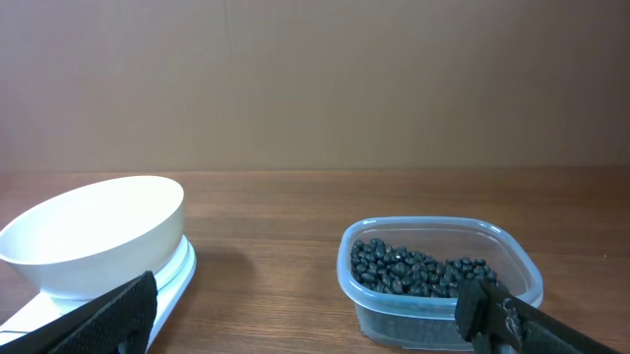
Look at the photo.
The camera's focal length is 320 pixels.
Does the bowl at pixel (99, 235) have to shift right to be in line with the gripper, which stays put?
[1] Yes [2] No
1
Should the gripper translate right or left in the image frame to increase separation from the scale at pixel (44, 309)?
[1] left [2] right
2
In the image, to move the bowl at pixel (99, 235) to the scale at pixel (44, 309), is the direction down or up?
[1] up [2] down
2
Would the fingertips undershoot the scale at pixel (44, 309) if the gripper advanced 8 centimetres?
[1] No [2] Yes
2
